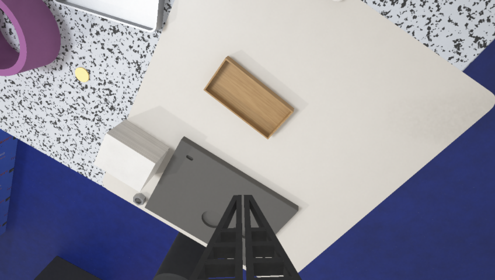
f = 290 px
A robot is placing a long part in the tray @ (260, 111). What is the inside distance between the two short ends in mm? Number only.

90

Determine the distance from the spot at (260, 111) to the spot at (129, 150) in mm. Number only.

163

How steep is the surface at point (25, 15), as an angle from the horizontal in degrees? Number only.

90

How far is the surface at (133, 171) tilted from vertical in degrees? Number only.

90

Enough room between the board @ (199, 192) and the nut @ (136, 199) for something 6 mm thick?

no

